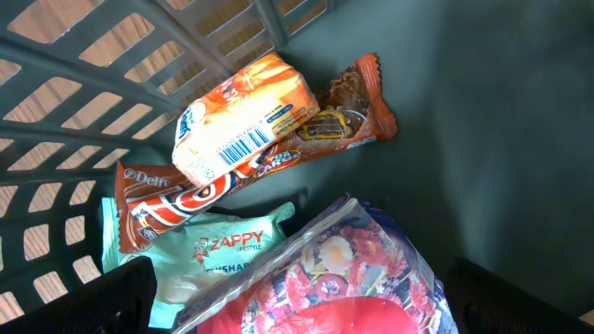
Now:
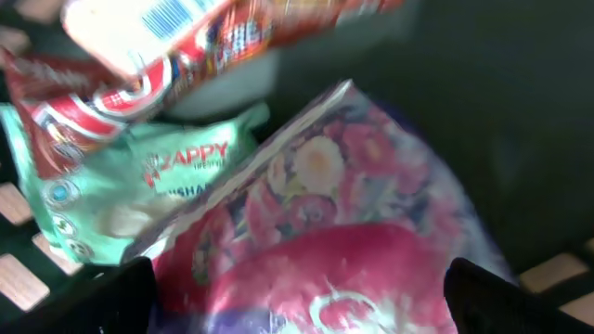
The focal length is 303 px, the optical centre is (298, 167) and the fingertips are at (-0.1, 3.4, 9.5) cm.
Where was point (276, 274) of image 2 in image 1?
[304, 332]
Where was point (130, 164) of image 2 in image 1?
[184, 244]
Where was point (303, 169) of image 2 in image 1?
[326, 257]
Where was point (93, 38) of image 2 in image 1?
[186, 164]
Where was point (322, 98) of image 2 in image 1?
[337, 207]
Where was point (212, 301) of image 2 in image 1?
out of view
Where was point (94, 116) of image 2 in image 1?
[172, 210]
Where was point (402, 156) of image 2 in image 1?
[390, 252]
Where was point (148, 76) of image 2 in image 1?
[214, 184]
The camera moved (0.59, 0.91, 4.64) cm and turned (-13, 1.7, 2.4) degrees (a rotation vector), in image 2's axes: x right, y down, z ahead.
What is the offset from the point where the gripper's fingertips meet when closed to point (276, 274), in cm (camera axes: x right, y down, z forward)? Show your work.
In image 1: (304, 332)
Lens distortion: small
With the camera's turn undone = (304, 332) rotated by (13, -1.7, -2.4) degrees = (300, 251)
Parallax in x = 300 - 276 = 24 px
Pixels from centre = 300 - 298 = 2 px
Depth = (focal length * move right - pixels from centre * move ahead) / parallax = (303 * 0.59 - 2 * 4.64) / 24 = (178.77 - 9.28) / 24 = 169.49 / 24 = 7.1 cm
Right of the camera = (x - centre x) * depth / focal length = (276 - 298) * 7.1 / 303 = -0.5 cm
Down from the camera = (y - centre y) * depth / focal length = (274 - 167) * 7.1 / 303 = 2.5 cm
From the fingertips = (right, down, depth) - fingertips = (-0.5, 2.5, 7.1) - (-0.1, 3.4, 9.5) = (-0.4, -0.9, -2.4) cm
Is that point where the fingertips would close? no
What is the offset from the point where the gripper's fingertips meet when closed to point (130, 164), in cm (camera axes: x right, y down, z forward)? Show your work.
In image 1: (184, 244)
Lens distortion: small
With the camera's turn undone = (184, 244) rotated by (13, -1.7, -2.4) degrees = (179, 179)
Parallax in x = 179 - 130 = 49 px
Pixels from centre = 179 - 298 = -119 px
Depth = (focal length * move right - pixels from centre * move ahead) / parallax = (303 * 0.59 - (-119) * 4.64) / 49 = (178.77 - (-552.16)) / 49 = 730.93 / 49 = 14.9 cm
Right of the camera = (x - centre x) * depth / focal length = (130 - 298) * 14.9 / 303 = -8.3 cm
Down from the camera = (y - centre y) * depth / focal length = (164 - 167) * 14.9 / 303 = -0.1 cm
From the fingertips = (right, down, depth) - fingertips = (-8.3, -0.1, 14.9) - (-0.1, 3.4, 9.5) = (-8.2, -3.5, 5.4) cm
Is that point where the fingertips would close? no
